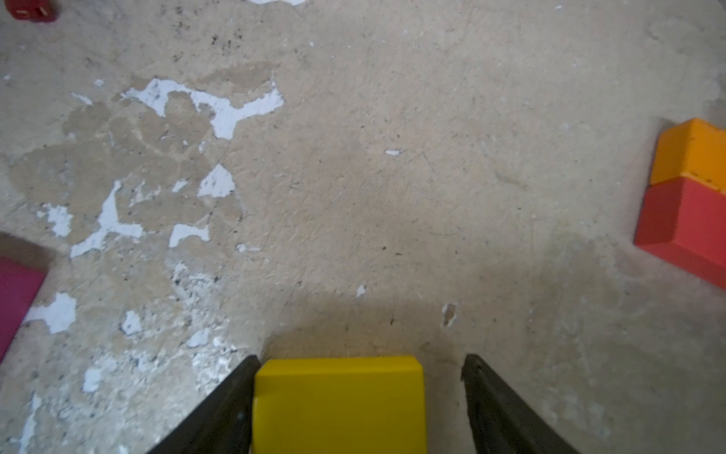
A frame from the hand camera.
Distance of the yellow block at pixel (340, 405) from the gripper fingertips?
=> approximately 0.6 in
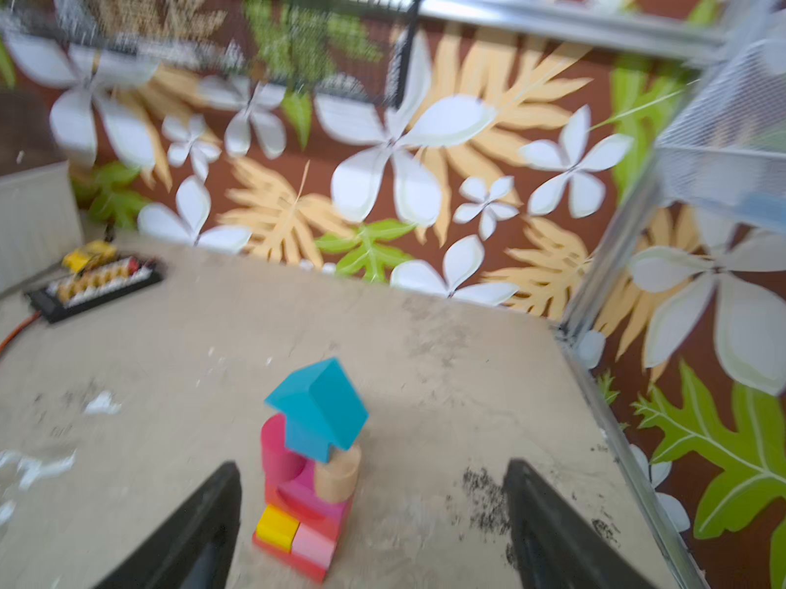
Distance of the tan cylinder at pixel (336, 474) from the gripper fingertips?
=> approximately 4.8 in
